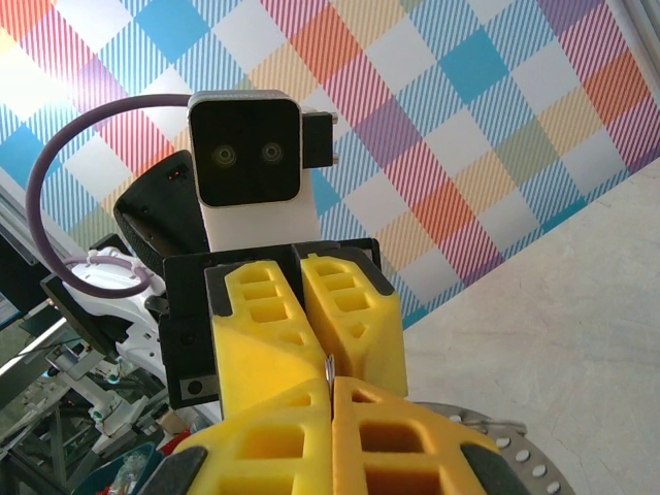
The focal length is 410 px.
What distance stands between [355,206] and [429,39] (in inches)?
11.69

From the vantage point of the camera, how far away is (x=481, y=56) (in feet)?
2.162

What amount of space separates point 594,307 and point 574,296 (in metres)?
0.038

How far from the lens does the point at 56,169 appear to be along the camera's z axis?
701 millimetres

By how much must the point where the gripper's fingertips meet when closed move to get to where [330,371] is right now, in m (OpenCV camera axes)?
(0.000, -0.006, 0.003)

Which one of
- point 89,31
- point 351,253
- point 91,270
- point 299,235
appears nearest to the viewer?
point 351,253

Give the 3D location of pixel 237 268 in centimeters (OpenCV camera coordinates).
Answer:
(-3.2, 0.7, 14.7)

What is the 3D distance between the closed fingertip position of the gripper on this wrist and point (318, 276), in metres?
0.056

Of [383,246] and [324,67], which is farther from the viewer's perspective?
[383,246]

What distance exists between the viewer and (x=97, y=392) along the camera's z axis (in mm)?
1225

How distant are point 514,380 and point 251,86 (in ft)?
1.906

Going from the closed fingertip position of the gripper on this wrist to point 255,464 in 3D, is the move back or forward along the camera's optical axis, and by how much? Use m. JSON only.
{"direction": "back", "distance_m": 0.034}

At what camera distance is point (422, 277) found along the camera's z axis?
0.766m

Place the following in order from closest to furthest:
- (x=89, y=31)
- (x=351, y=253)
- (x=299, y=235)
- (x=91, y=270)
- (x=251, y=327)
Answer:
(x=251, y=327) → (x=351, y=253) → (x=299, y=235) → (x=91, y=270) → (x=89, y=31)

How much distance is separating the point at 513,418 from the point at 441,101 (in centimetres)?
49.4

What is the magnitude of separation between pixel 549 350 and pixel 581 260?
16.9cm

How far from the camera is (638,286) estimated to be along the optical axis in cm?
47.2

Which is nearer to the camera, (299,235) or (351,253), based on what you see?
(351,253)

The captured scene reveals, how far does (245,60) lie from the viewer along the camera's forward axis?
656 millimetres

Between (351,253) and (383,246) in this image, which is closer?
(351,253)

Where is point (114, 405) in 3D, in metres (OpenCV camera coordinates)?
(-0.657, 0.490, 1.255)

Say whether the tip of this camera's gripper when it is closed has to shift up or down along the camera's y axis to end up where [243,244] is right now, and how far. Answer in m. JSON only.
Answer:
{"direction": "up", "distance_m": 0.037}

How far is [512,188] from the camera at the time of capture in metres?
0.721

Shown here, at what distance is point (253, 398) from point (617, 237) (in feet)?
2.060

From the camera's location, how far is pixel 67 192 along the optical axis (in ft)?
2.337

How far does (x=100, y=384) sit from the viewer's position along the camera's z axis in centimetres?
128.2

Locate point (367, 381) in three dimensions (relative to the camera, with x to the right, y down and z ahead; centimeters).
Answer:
(1.1, 3.3, 10.1)
